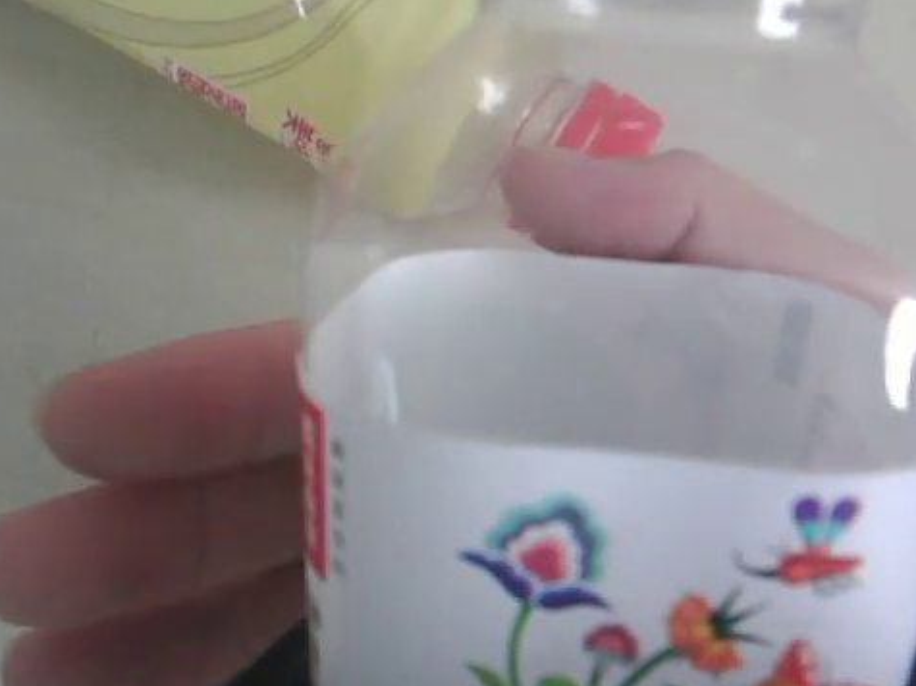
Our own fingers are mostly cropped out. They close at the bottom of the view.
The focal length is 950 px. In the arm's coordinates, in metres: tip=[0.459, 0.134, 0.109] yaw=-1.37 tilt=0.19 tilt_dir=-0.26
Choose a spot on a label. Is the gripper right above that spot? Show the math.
Label: pixel (635, 629)
Going straight down, the gripper lands at: (528, 451)
Error right in the image ≈ -0.002 m
Error up in the image ≈ 0.026 m (measured in the arm's xy plane; from this camera angle, the point appears below the landing spot)
Image right, in the arm's axes = (cos(yaw), sin(yaw)) = (cos(-1.37), sin(-1.37)) = (0.199, -0.980)
Image up, in the arm's axes = (-sin(yaw), cos(yaw)) = (0.980, 0.199)
Move = error right × image right + error up × image up = -0.002 × (0.199, -0.980) + 0.026 × (0.980, 0.199) = (0.025, 0.007) m
Goal = tip + move = (0.459, 0.134) + (0.025, 0.007) = (0.484, 0.141) m
Length of the move = √(0.025² + 0.007²) = 0.026 m
Lined up (within 0.02 m)? 0.026 ≥ 0.02, so no
